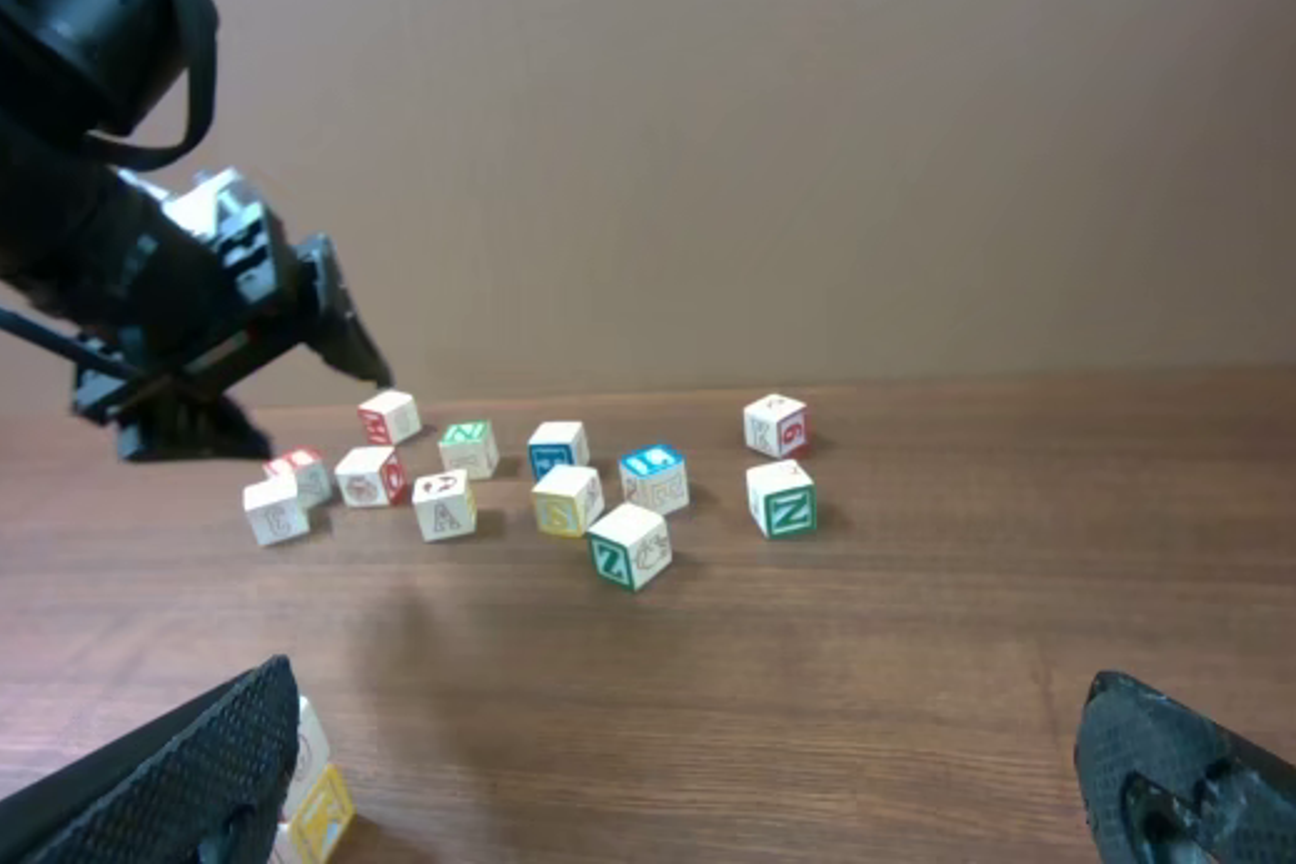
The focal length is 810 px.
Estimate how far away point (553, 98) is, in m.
0.574
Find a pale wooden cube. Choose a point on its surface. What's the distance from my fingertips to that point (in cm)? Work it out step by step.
Where the fingertips would meet: at (687, 710), depth ~ 9.5 cm
Pale wooden cube: at (777, 415), depth ~ 52.0 cm
Forward = object depth - fingertip depth = 52.0 - 9.5 = 42.5 cm
Right of the fingertips ~ 5.7 cm
Down from the fingertips ~ -3.3 cm
Straight-line distance = sqrt(forward**2 + right**2 + down**2) = sqrt(42.5**2 + 5.7**2 + (-3.3)**2) = 43.0 cm
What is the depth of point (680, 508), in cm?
48.8
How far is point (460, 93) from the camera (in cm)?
58.2
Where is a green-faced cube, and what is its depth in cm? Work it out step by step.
Location: (782, 500)
Edges: (775, 463), (789, 534)
Size in the image = sqrt((789 - 775)**2 + (534 - 463)**2) = 72 px
Physical size ~ 4.0 cm
Depth = focal length * physical size / size in the image = 810 * 4.0 / 72 = 45.0 cm
